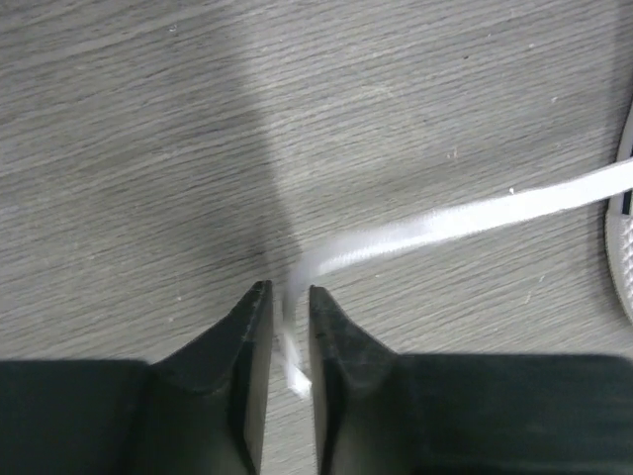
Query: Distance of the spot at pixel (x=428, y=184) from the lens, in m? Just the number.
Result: 0.164
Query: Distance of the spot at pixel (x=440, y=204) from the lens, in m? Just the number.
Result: 0.169
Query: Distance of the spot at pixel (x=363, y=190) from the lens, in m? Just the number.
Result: 0.157
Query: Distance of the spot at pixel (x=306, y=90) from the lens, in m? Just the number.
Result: 0.138
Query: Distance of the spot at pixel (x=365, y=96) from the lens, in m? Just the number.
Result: 0.144
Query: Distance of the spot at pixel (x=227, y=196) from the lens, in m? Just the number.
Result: 0.144
